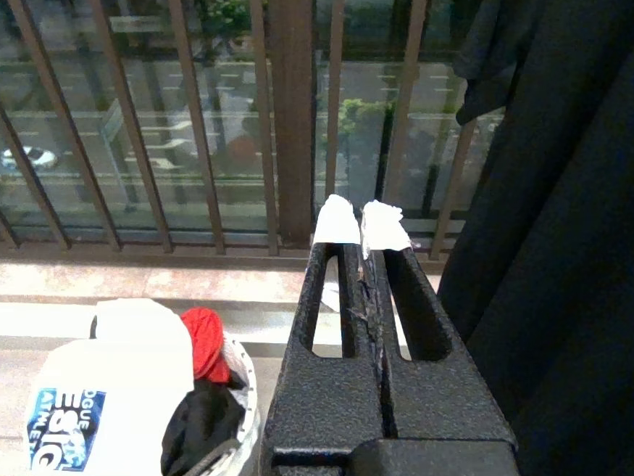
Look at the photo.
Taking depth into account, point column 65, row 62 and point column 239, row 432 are 71.7 cm apart.
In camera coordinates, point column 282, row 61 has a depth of 80.5 cm.
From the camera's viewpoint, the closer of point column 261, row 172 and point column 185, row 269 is point column 261, row 172.
